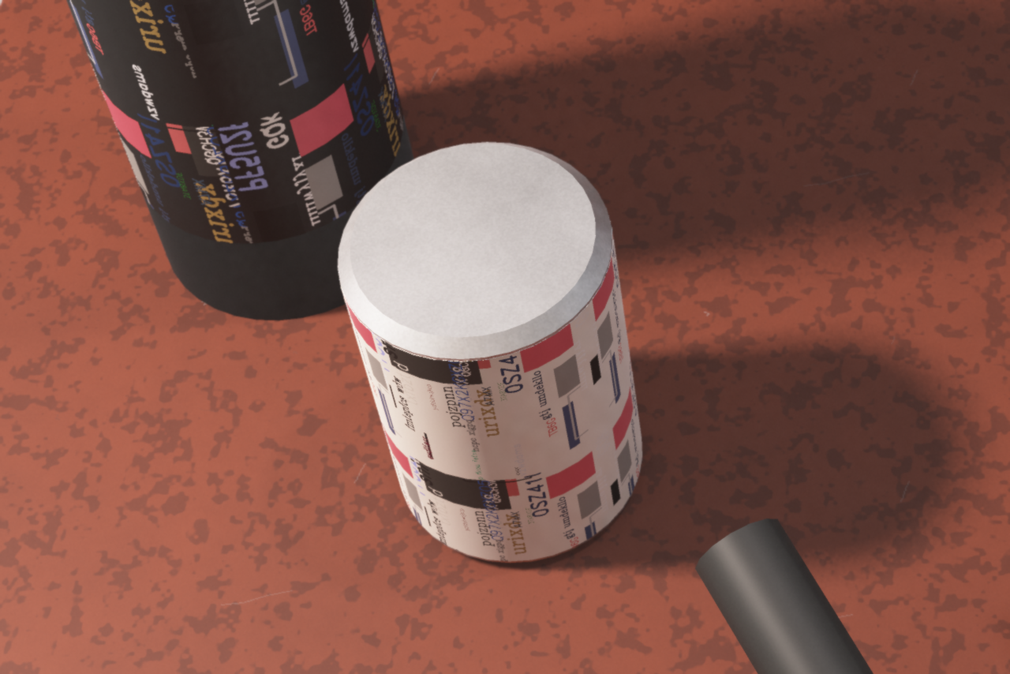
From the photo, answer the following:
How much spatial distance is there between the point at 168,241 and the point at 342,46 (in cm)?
10.5

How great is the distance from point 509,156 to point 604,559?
5.02 inches

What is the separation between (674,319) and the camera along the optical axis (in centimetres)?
72.3

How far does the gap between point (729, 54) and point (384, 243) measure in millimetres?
218

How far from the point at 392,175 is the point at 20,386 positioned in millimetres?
180

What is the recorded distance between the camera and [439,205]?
61.8 centimetres

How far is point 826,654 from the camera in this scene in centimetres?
49.1

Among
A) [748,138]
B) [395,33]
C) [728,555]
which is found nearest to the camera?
[728,555]

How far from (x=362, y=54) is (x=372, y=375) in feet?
0.357

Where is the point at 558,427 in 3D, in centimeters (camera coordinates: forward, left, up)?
(62.4, -1.4, -2.5)

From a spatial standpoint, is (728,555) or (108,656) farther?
(108,656)

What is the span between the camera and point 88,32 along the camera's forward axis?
65.8 cm

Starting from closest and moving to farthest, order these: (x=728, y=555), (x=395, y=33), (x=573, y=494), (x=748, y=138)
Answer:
1. (x=728, y=555)
2. (x=573, y=494)
3. (x=748, y=138)
4. (x=395, y=33)

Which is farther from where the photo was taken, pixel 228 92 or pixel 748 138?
pixel 748 138

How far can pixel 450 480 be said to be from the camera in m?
0.643

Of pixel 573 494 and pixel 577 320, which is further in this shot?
pixel 573 494

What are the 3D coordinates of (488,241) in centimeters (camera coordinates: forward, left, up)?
(60.9, 0.4, 2.5)

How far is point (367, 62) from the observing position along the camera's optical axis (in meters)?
0.687

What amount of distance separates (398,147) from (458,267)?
0.427ft

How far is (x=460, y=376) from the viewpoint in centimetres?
59.8

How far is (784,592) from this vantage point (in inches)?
19.59

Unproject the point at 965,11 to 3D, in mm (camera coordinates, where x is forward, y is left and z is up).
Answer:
(786, -158, 111)

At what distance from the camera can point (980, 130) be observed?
0.753m
